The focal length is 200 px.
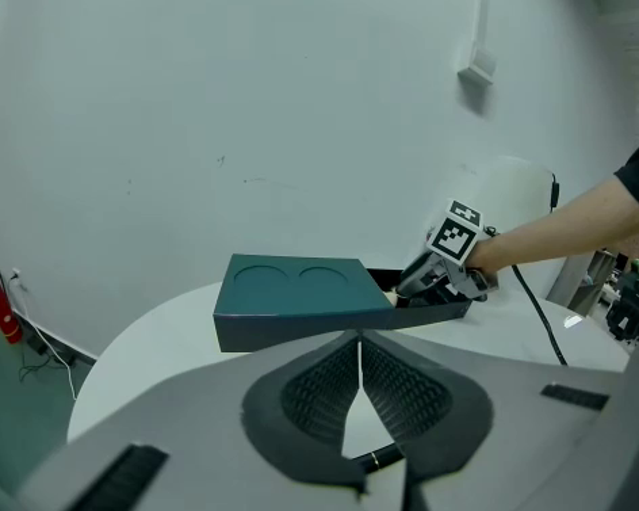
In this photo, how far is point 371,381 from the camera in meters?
0.10

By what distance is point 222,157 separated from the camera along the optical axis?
1.293ft

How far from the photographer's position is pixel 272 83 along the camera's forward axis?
1.077ft

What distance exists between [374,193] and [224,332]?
1.292ft

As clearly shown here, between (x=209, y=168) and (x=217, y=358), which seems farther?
(x=209, y=168)

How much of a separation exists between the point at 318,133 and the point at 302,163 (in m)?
0.07

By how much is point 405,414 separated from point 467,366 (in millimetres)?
34

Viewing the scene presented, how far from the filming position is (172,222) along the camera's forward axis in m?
0.45

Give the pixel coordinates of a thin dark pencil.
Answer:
(383, 453)

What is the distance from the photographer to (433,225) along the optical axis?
18.94 inches

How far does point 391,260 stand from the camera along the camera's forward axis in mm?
528

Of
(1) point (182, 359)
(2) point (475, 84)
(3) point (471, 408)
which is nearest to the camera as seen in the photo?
(3) point (471, 408)

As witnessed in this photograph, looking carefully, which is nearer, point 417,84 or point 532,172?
point 532,172

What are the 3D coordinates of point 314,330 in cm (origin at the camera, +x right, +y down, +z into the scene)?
(-0.8, 10.4, 28.2)

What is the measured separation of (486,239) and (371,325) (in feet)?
0.79

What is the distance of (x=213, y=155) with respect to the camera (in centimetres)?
39.0

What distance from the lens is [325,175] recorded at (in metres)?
0.42

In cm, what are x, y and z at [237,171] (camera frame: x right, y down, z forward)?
(-17.9, -17.4, 40.9)
